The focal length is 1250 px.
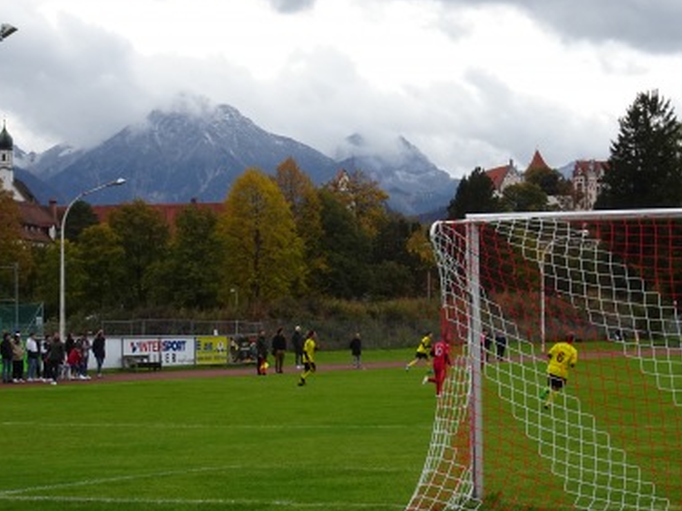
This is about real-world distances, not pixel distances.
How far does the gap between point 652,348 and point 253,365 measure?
40239mm

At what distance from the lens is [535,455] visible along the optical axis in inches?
615

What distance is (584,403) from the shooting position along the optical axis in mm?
24785

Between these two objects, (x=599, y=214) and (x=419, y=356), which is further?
(x=419, y=356)

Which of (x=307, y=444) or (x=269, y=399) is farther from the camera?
(x=269, y=399)

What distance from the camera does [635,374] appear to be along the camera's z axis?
95.8ft

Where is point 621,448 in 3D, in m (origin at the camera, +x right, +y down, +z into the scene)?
(3.65, 2.52, 16.29)

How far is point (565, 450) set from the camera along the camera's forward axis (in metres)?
16.3

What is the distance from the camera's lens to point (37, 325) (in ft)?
171

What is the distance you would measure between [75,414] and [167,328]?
33108mm

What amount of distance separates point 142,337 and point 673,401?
105ft

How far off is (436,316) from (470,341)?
202 ft

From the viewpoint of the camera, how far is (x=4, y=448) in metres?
19.6

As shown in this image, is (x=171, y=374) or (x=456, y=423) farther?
(x=171, y=374)

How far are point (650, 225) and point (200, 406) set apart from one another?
14.0 m

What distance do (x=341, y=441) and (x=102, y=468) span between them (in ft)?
14.8

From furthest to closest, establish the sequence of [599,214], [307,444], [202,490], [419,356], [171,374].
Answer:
[171,374]
[419,356]
[307,444]
[202,490]
[599,214]

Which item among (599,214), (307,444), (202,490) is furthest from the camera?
(307,444)

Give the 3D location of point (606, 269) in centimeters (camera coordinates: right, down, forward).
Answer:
(372, 19, 1748)

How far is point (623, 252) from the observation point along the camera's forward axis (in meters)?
15.3

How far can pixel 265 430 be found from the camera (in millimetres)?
22193

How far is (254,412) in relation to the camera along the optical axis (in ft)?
90.1

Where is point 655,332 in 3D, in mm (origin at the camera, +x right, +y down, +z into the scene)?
(4441, 1088, 17610)
